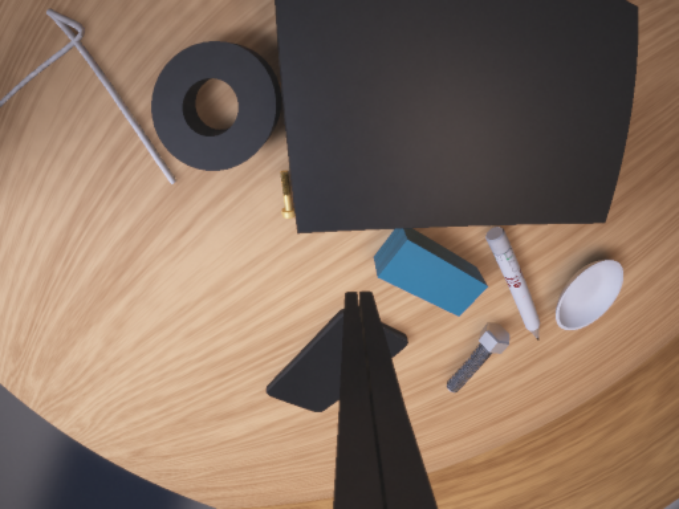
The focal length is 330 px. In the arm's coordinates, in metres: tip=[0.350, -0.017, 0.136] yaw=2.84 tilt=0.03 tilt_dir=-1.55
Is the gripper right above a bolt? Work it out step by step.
Bolt: pixel (287, 196)
Where the gripper would land: (349, 214)
Error right in the image ~ -0.038 m
Error up in the image ~ 0.015 m
Image right, in the arm's axes = (cos(yaw), sin(yaw)) = (cos(2.84), sin(2.84)) = (-0.955, 0.297)
Image up, in the arm's axes = (-sin(yaw), cos(yaw)) = (-0.297, -0.955)
Move = error right * image right + error up * image up = -0.038 * (-0.955, 0.297) + 0.015 * (-0.297, -0.955) = (0.032, -0.026) m
Goal = tip + move = (0.350, -0.017) + (0.032, -0.026) = (0.382, -0.043) m
Distance to move = sqrt(0.032**2 + (-0.026)**2) = 0.041 m
Lined up (within 0.02 m)? 0.041 >= 0.02, so no
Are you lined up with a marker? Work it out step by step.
Marker: pixel (513, 277)
Where the gripper would land: (349, 214)
Error right in the image ~ 0.123 m
Error up in the image ~ -0.045 m
Image right, in the arm's axes = (cos(yaw), sin(yaw)) = (cos(2.84), sin(2.84)) = (-0.955, 0.297)
Image up, in the arm's axes = (-sin(yaw), cos(yaw)) = (-0.297, -0.955)
Move = error right * image right + error up * image up = 0.123 * (-0.955, 0.297) + (-0.045) * (-0.297, -0.955) = (-0.104, 0.080) m
Goal = tip + move = (0.350, -0.017) + (-0.104, 0.080) = (0.246, 0.063) m
Distance to move = sqrt((-0.104)**2 + 0.080**2) = 0.131 m
Lined up (within 0.02 m)? 0.131 >= 0.02, so no
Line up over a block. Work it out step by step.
Block: pixel (429, 271)
Where the gripper would land: (349, 214)
Error right in the image ~ 0.050 m
Error up in the image ~ -0.029 m
Image right, in the arm's axes = (cos(yaw), sin(yaw)) = (cos(2.84), sin(2.84)) = (-0.955, 0.297)
Image up, in the arm's axes = (-sin(yaw), cos(yaw)) = (-0.297, -0.955)
Move = error right * image right + error up * image up = 0.050 * (-0.955, 0.297) + (-0.029) * (-0.297, -0.955) = (-0.039, 0.043) m
Goal = tip + move = (0.350, -0.017) + (-0.039, 0.043) = (0.311, 0.026) m
Distance to move = sqrt((-0.039)**2 + 0.043**2) = 0.058 m
Lined up before moving (within 0.02 m)? 0.058 >= 0.02, so no
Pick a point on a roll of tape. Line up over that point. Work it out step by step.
Roll of tape: pixel (186, 119)
Where the gripper would land: (349, 214)
Error right in the image ~ -0.089 m
Error up in the image ~ 0.069 m
Image right, in the arm's axes = (cos(yaw), sin(yaw)) = (cos(2.84), sin(2.84)) = (-0.955, 0.297)
Image up, in the arm's axes = (-sin(yaw), cos(yaw)) = (-0.297, -0.955)
Move = error right * image right + error up * image up = -0.089 * (-0.955, 0.297) + 0.069 * (-0.297, -0.955) = (0.065, -0.092) m
Goal = tip + move = (0.350, -0.017) + (0.065, -0.092) = (0.415, -0.109) m
Distance to move = sqrt(0.065**2 + (-0.092)**2) = 0.113 m
Lined up before moving (within 0.02 m)? 0.113 >= 0.02, so no
